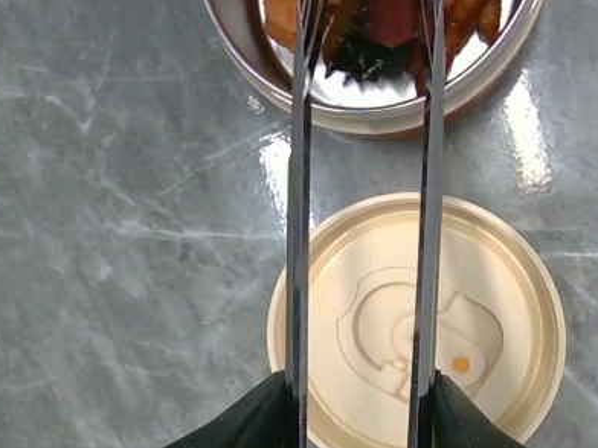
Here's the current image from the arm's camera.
> How far are the fingers' ends from the food near 360,52? (Unit: inches)
4.8 inches.
